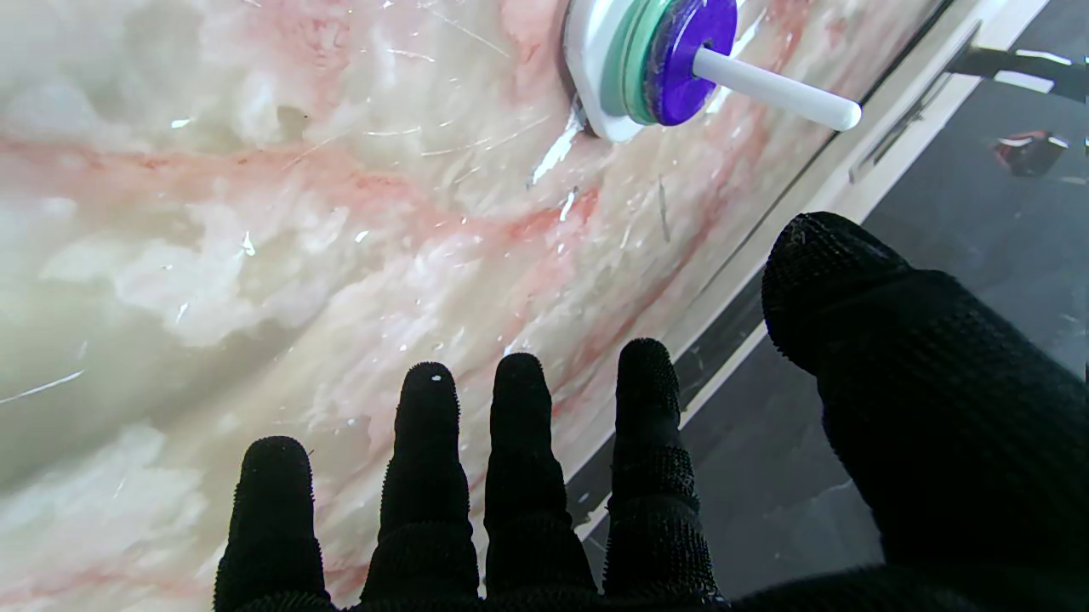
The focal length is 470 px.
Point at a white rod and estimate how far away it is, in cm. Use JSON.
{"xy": [766, 86], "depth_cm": 17.5}
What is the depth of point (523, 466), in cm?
12.0
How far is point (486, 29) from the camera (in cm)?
15.4
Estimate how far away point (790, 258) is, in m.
0.075
